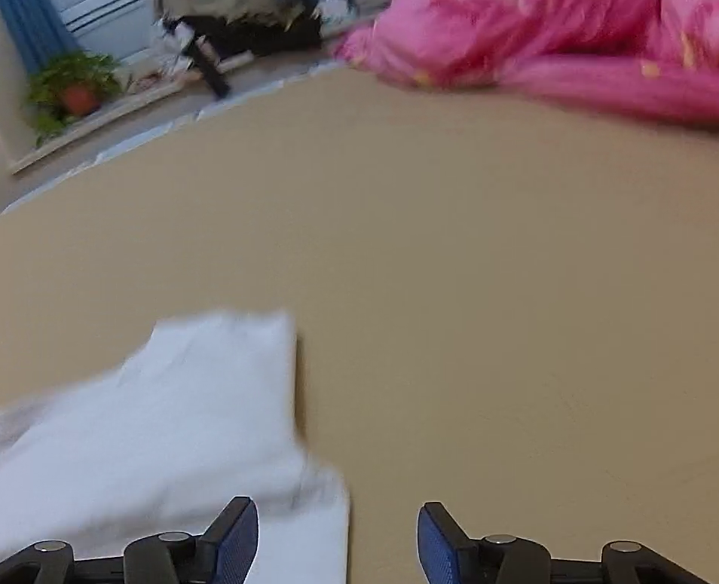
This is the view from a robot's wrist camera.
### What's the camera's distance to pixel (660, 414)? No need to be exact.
The camera is 12 in from pixel (660, 414).

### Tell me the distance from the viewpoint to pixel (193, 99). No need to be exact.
It's roughly 73 in from the lens.

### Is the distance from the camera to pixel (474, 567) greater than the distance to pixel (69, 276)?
No.

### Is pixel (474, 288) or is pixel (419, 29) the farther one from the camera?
Pixel (419, 29) is farther.

